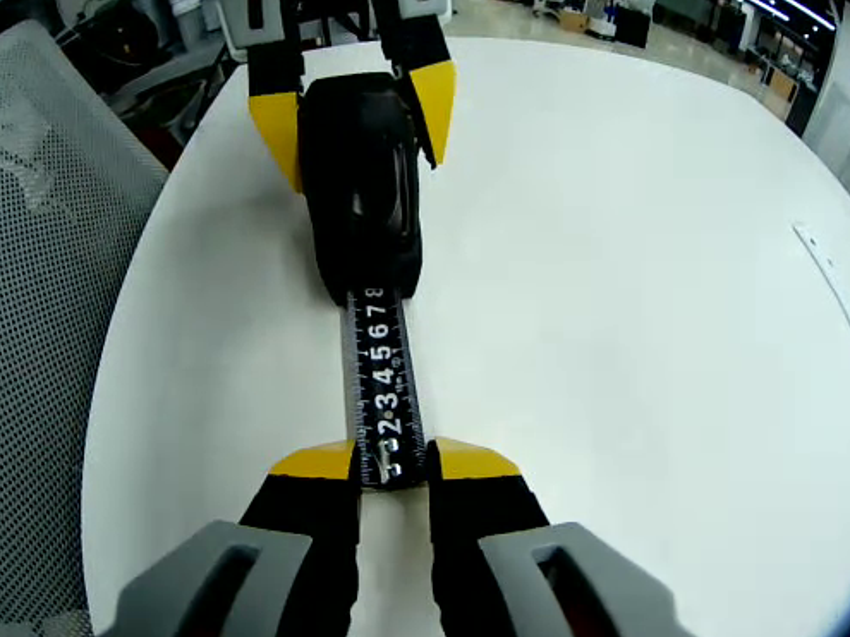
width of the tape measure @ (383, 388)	23 mm
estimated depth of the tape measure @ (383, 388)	128 mm
